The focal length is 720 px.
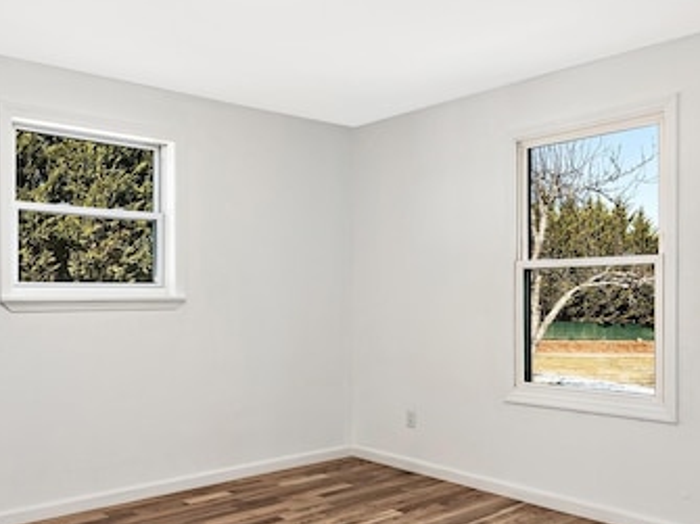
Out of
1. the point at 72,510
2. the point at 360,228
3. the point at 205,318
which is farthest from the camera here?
the point at 360,228

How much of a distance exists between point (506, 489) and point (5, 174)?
3.38 m

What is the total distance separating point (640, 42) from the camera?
379 centimetres

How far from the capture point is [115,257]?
14.2 ft

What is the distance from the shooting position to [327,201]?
17.6 feet

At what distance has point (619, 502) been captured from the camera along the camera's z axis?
3797 millimetres

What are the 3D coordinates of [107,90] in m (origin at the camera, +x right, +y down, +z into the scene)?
(-1.42, -0.99, 4.24)

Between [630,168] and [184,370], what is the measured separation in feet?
9.43

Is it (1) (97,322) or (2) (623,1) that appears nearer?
(2) (623,1)

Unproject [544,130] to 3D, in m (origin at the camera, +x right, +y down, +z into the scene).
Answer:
(1.13, -0.75, 4.30)

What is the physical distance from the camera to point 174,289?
446 cm

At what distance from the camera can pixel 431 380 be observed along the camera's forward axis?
16.0 ft

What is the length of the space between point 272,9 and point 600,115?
6.20 ft

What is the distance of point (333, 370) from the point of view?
210 inches

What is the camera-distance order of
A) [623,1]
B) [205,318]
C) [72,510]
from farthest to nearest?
[205,318] > [72,510] > [623,1]

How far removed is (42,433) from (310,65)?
8.23ft

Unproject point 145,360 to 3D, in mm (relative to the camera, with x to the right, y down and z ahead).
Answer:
(-1249, 602, 4296)

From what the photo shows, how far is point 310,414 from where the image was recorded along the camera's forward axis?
203 inches

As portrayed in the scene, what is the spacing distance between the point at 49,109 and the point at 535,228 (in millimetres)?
2889

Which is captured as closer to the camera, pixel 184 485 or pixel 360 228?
pixel 184 485

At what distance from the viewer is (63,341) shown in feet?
13.0

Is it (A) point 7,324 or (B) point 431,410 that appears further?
(B) point 431,410

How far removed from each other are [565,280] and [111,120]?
282 centimetres
